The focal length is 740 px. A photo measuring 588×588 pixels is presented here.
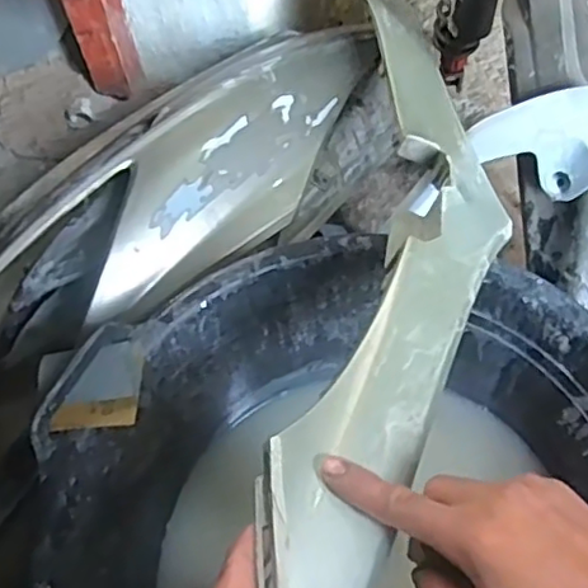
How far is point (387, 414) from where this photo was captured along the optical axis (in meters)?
0.42

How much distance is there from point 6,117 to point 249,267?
610 millimetres

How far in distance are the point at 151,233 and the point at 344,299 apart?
0.20 meters

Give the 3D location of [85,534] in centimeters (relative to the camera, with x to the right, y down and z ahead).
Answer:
(-14.6, 16.8, 54.1)

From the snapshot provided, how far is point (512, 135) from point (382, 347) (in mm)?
363

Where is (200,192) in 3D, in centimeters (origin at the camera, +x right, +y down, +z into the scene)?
(-9.0, -9.8, 72.2)

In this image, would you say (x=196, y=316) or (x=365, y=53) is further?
(x=365, y=53)

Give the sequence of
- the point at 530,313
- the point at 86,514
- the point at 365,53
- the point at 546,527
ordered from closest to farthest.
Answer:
the point at 546,527, the point at 86,514, the point at 530,313, the point at 365,53

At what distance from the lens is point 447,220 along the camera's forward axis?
55.4 cm

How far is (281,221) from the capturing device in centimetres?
74.4

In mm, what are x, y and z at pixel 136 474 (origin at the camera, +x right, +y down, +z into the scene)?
(-122, 140, 594)

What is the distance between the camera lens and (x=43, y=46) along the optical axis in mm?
1019

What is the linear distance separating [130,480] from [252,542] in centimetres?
25.0

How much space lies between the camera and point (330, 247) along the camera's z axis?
2.003 ft

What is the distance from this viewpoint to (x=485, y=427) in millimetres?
686

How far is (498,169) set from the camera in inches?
37.30

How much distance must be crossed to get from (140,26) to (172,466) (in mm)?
610

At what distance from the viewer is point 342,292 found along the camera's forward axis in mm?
641

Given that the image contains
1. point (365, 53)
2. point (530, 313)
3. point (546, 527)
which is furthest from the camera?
point (365, 53)

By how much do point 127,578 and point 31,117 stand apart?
2.211 feet

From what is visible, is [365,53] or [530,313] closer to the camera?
[530,313]

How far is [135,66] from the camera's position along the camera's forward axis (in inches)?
38.52
